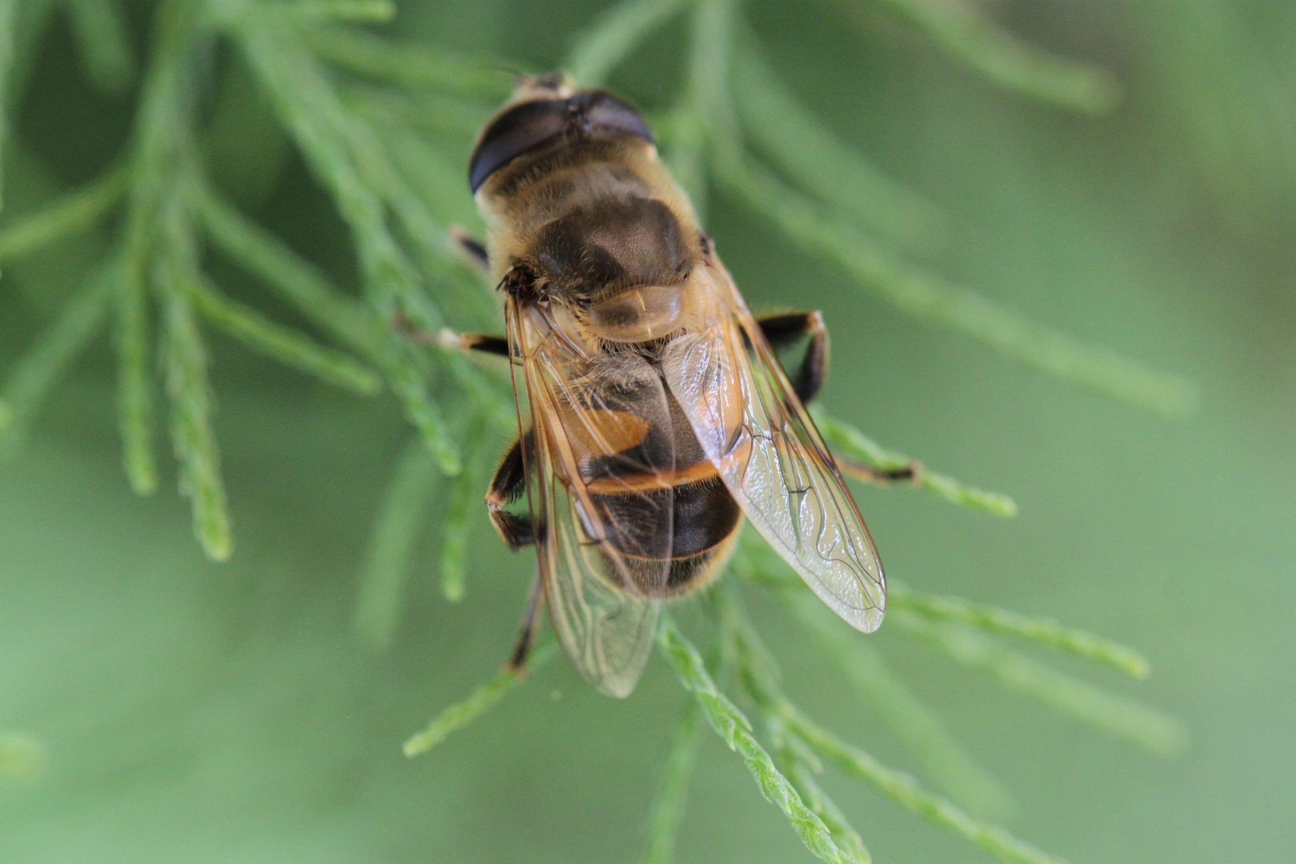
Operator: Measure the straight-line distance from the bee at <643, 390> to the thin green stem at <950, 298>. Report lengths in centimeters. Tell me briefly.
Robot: Straight-line distance, the bee at <643, 390> to the thin green stem at <950, 298>: 1 centimeter.
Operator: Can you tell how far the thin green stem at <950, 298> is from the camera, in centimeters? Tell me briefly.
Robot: In camera coordinates, the thin green stem at <950, 298> has a depth of 5 centimeters.
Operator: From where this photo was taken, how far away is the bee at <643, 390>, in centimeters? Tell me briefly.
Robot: From where the picture was taken, the bee at <643, 390> is about 4 centimeters away.
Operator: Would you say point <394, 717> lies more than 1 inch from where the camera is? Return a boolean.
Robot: true
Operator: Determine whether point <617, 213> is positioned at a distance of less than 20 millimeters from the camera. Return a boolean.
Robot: false
